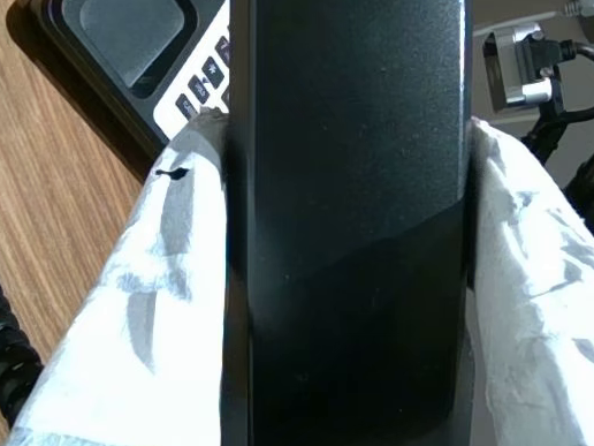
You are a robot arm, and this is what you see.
Say how far pixel column 302, row 30 is from pixel column 329, row 440. Use millimeters.
54
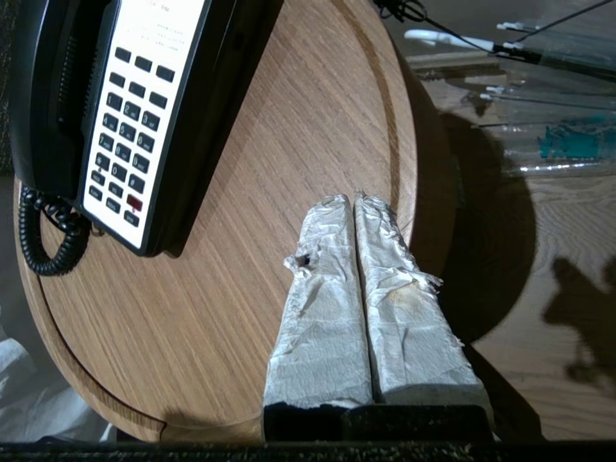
Say how far pixel column 243, row 423 is from pixel column 552, row 167. Use millimeters.
642
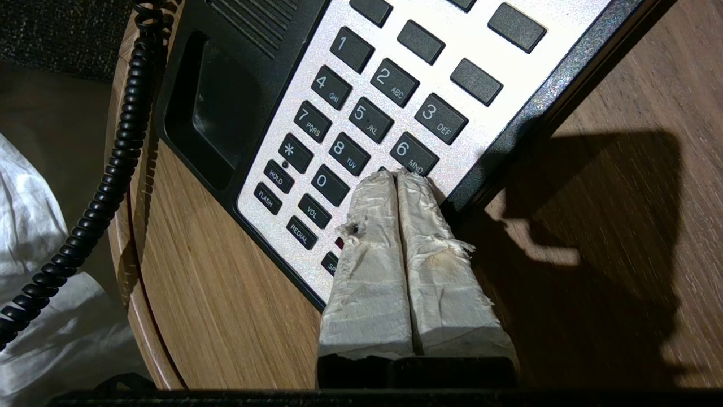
Say how far pixel column 599, row 208 is from pixel column 483, row 319. Use millimeters.
92
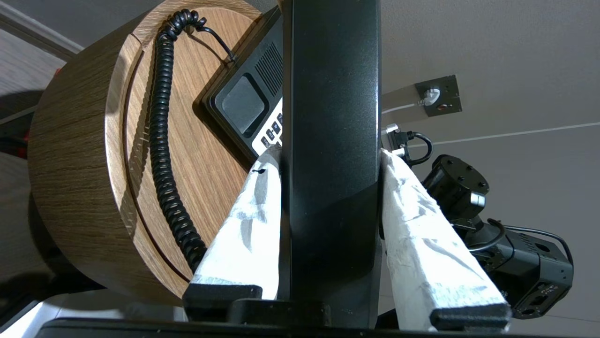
Say how far pixel column 203, row 167 is from pixel column 406, row 77. Use millimeters.
534
